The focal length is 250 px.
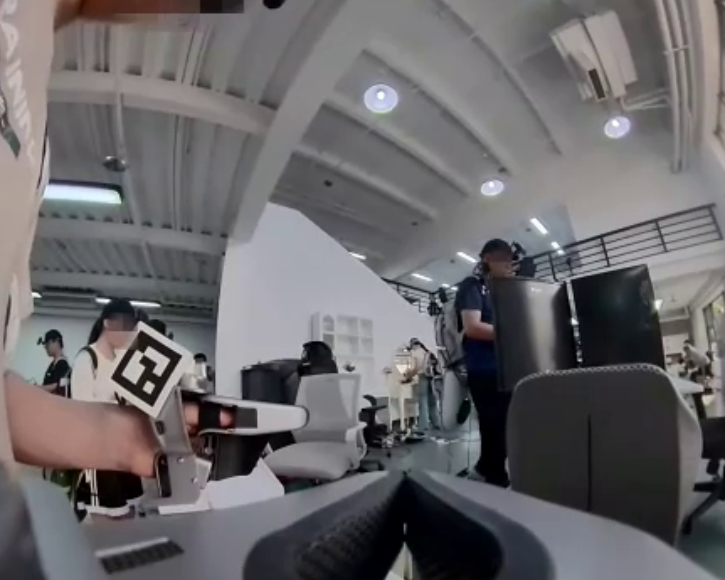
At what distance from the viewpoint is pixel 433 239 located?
8005mm

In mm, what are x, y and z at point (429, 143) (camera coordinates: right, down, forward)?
(1445, -3476, 5634)

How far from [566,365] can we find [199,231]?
3654mm

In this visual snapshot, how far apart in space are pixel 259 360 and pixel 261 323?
0.468m

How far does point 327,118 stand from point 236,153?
12.968 feet

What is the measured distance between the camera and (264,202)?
2.187 meters

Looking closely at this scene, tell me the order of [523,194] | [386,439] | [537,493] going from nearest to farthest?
[537,493]
[386,439]
[523,194]

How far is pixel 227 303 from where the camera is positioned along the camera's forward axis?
2.512 m

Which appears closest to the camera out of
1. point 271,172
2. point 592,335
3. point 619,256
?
point 592,335

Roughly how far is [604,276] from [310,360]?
184.1 cm

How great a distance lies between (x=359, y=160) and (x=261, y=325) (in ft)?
15.542

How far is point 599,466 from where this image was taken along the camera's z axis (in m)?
0.269

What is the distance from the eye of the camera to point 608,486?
244mm

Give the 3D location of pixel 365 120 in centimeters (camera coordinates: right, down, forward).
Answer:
(-2.4, -354.1, 505.0)

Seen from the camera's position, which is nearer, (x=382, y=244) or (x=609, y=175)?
(x=609, y=175)

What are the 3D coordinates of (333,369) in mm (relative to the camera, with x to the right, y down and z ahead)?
(-213, 553, 1752)

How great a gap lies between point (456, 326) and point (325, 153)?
5.801 metres

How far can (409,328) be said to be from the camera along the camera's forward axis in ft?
16.264

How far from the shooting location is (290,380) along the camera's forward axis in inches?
82.54

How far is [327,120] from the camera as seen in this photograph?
5098 mm

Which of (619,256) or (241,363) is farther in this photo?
(619,256)

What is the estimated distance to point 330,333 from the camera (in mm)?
3782

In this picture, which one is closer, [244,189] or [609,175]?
[244,189]
